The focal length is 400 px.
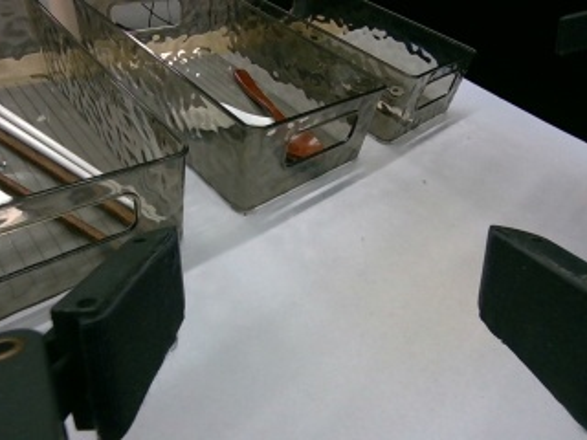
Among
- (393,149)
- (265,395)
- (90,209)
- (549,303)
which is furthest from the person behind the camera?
(393,149)

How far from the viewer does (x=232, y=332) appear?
0.235 meters

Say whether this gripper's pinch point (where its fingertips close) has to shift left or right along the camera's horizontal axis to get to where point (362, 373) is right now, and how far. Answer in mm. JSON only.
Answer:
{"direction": "right", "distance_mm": 29}

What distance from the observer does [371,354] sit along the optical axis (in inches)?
9.53

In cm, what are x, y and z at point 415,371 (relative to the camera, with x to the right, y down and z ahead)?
(7.4, 9.2, 24.0)

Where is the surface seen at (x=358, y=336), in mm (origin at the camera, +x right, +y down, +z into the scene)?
(41, 73, 249)

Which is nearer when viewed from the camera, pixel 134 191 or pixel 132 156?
pixel 134 191

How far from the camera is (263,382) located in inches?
8.57

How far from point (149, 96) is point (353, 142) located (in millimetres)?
178

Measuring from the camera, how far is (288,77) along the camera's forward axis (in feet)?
1.369

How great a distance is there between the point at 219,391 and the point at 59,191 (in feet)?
0.416

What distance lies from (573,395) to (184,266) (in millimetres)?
227

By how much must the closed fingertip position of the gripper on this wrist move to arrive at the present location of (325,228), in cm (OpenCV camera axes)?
(1.4, -0.1, 19.9)

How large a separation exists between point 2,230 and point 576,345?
0.690ft

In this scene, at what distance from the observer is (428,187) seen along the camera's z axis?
377 mm

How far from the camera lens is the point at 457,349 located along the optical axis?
10.10 inches

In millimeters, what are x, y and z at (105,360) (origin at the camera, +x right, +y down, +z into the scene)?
(-30, 23, 64)

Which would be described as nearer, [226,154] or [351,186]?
[226,154]

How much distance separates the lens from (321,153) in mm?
330

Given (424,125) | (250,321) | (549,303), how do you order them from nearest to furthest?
(549,303), (250,321), (424,125)

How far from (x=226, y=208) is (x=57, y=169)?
0.408 feet

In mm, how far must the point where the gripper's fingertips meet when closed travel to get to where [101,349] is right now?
66

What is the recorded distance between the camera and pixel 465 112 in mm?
511

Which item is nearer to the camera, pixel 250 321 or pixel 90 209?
pixel 250 321

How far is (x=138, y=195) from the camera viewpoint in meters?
0.219

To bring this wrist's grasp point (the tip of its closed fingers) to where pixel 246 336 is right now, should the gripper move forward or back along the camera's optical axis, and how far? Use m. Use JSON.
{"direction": "forward", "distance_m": 0.122}

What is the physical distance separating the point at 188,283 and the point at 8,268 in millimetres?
102
